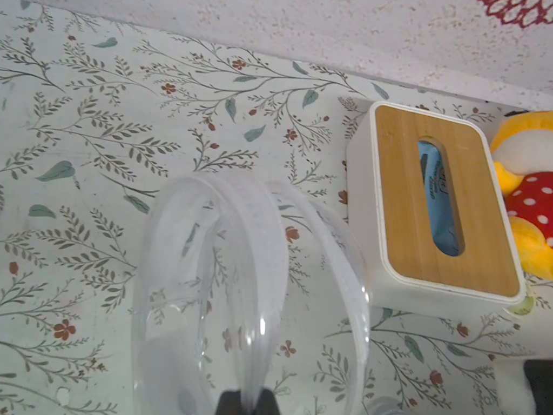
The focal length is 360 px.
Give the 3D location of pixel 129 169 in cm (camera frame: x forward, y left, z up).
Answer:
(32.9, 13.8, 3.3)

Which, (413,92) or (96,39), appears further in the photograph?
(413,92)

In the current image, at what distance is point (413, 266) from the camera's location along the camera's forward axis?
0.282m

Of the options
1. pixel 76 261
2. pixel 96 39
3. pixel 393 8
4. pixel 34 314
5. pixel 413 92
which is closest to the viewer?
pixel 34 314

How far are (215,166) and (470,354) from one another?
10.76 inches

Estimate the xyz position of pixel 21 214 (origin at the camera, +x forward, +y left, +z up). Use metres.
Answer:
(0.289, 0.212, -0.006)

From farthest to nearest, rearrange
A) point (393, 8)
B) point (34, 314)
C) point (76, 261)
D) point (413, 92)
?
1. point (413, 92)
2. point (393, 8)
3. point (76, 261)
4. point (34, 314)

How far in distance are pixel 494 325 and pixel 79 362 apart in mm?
344

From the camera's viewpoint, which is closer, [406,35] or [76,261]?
[76,261]

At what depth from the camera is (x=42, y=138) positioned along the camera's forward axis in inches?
12.77

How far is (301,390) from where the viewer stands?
0.907 ft

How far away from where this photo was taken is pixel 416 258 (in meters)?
0.286

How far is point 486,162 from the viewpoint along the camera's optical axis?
355 mm

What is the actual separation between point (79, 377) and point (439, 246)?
29.1cm

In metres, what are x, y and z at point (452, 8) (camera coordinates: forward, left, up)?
(0.433, -0.202, 0.217)

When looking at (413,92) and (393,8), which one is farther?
(413,92)

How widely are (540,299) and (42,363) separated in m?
0.429

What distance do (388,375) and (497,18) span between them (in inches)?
15.82

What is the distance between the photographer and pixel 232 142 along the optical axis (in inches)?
14.50

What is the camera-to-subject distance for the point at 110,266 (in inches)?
11.31

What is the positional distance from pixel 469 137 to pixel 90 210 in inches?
14.19

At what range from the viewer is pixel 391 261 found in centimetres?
28.3

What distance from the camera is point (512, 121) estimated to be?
1.362ft
